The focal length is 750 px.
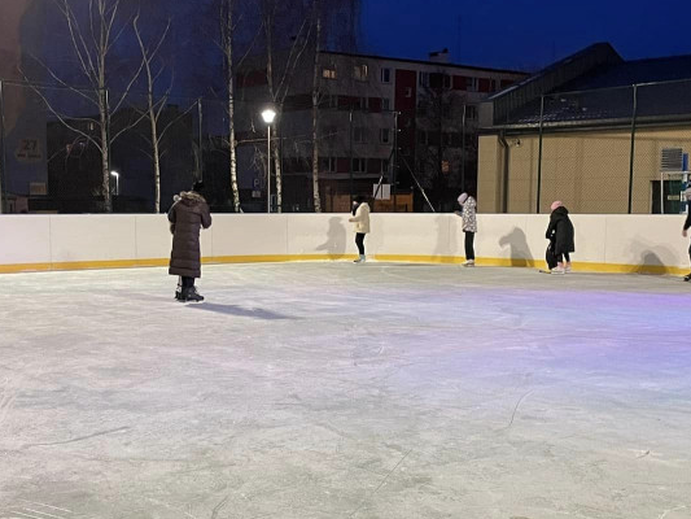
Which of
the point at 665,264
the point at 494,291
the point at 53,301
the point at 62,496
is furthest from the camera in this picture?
the point at 665,264

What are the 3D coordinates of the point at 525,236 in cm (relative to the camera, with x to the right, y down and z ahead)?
(393, -49, 1712)

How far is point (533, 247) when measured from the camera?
17.0 metres

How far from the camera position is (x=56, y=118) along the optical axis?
1647cm

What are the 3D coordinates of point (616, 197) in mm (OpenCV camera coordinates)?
(7118, -1626, 20829)

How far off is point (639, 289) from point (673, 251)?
3.25 metres

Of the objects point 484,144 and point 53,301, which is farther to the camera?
point 484,144

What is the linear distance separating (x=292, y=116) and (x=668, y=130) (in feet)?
37.4

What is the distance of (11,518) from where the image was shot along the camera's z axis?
3001 mm

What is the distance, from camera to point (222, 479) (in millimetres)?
3520

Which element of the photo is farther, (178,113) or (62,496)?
(178,113)

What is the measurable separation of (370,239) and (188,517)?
15.7 meters

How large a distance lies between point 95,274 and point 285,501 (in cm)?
1154

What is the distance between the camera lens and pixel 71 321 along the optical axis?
8.30 meters

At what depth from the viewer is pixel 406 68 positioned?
5015 cm

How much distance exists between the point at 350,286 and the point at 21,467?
919 centimetres

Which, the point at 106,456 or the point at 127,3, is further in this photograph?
the point at 127,3

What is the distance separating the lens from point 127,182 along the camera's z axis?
16999 millimetres

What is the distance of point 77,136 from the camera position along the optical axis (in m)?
16.7

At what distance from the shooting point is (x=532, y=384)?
5.66 metres

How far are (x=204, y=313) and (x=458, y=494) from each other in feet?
20.1

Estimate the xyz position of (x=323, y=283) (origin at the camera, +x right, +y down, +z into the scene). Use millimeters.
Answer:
(-404, 415, 12993)

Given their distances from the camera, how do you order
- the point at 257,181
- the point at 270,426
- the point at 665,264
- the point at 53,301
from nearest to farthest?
the point at 270,426 → the point at 53,301 → the point at 665,264 → the point at 257,181
